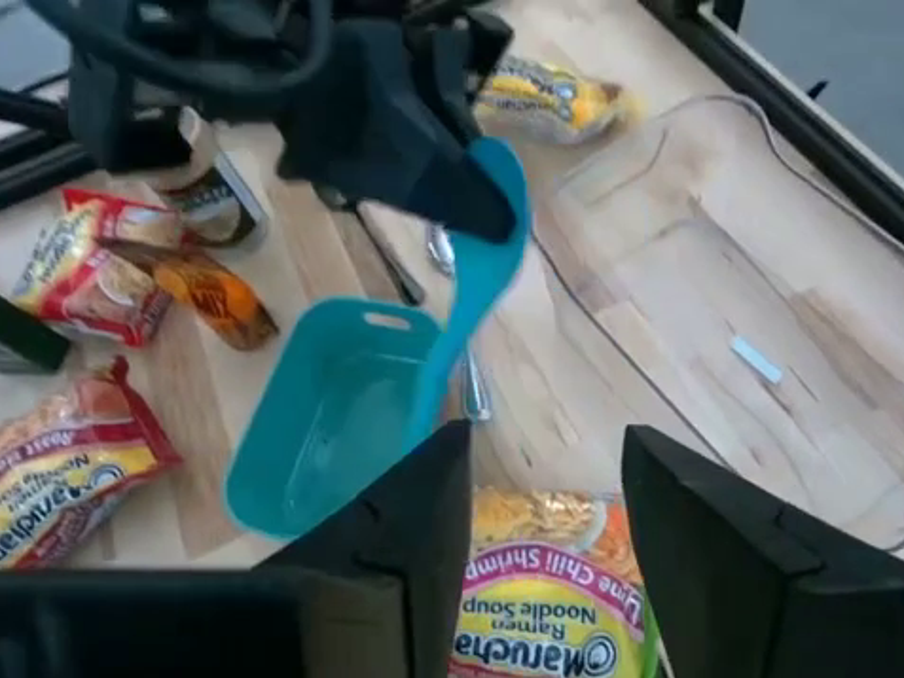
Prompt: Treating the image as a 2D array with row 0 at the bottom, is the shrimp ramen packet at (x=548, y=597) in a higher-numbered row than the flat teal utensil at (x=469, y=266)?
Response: No.

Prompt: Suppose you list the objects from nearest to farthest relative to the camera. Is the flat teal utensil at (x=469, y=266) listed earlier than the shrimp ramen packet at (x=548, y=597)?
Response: Yes.

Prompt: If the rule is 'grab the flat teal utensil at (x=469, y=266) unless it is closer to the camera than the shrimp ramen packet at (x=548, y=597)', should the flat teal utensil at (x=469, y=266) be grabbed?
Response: No.

